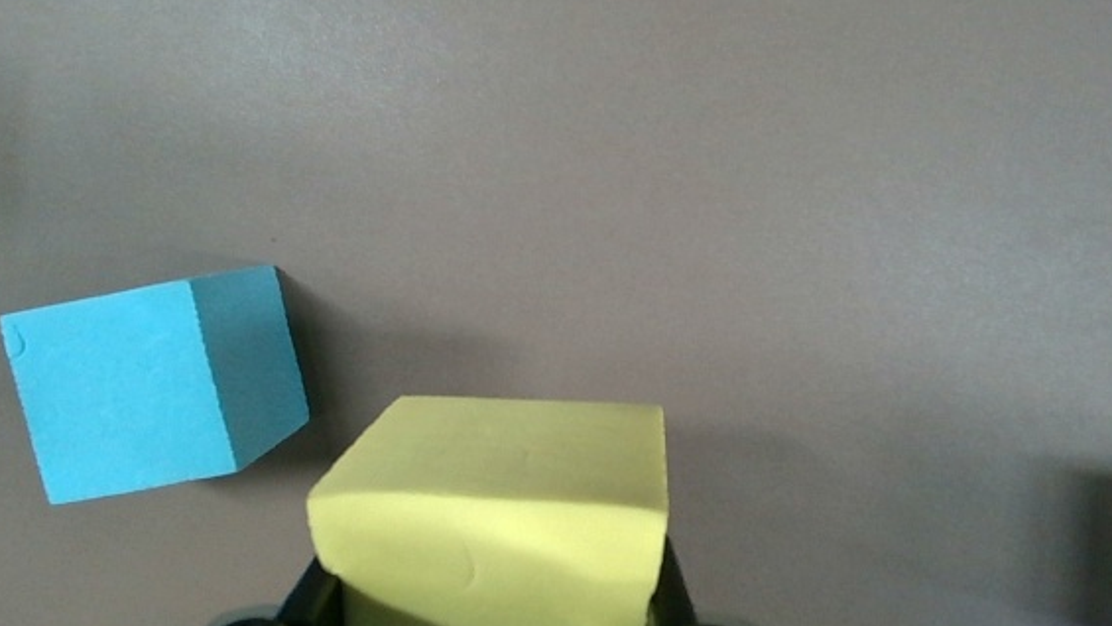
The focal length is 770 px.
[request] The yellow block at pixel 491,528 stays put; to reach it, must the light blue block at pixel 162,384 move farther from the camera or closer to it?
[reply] closer
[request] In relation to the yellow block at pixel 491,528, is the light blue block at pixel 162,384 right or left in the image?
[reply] left
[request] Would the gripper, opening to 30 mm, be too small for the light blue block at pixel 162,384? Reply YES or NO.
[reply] YES
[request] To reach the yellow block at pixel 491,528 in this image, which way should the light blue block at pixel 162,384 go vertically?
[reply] down
